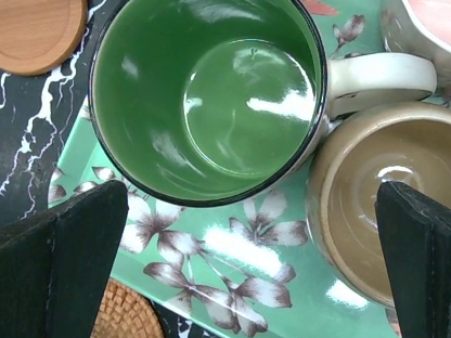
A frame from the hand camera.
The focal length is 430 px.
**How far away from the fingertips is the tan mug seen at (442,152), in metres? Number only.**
0.118

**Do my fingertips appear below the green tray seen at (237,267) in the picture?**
nope

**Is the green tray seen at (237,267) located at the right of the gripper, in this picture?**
nope

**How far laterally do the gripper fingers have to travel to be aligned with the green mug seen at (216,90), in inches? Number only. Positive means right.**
-1.1

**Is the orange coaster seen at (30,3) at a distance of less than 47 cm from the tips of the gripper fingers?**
yep

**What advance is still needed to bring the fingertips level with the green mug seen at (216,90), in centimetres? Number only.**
11.8

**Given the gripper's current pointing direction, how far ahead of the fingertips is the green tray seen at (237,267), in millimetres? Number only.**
33

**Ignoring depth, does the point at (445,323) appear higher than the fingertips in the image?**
nope

